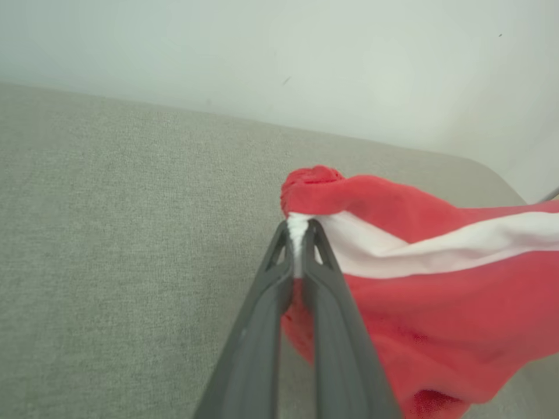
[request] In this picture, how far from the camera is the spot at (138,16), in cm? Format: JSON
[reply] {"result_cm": 39.4}
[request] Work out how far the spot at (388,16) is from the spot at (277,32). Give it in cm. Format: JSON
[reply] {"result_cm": 18.6}
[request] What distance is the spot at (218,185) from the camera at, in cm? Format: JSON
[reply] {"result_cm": 25.8}
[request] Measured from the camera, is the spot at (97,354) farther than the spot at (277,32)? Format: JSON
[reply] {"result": false}
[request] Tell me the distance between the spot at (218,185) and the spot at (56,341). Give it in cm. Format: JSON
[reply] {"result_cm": 15.6}
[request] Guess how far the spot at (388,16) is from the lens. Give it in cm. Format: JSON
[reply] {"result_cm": 45.8}
